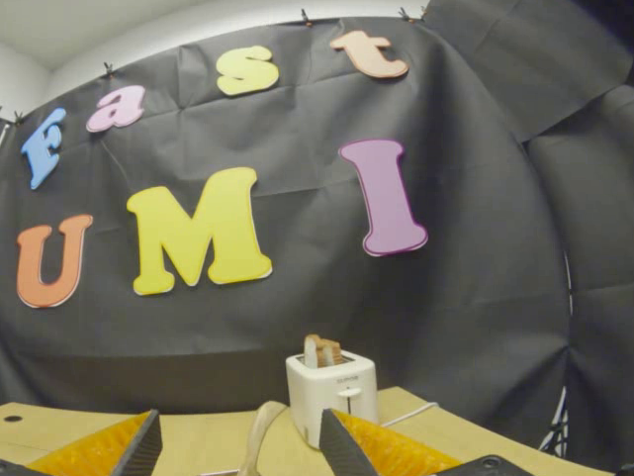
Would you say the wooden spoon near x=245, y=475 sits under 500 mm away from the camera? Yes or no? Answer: yes
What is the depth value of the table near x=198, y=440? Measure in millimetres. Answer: 465 mm
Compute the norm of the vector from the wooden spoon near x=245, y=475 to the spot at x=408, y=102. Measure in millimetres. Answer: 939 mm
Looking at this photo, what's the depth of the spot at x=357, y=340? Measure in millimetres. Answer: 680 mm
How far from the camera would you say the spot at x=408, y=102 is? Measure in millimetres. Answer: 797 mm
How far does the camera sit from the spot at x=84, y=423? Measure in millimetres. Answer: 495 mm
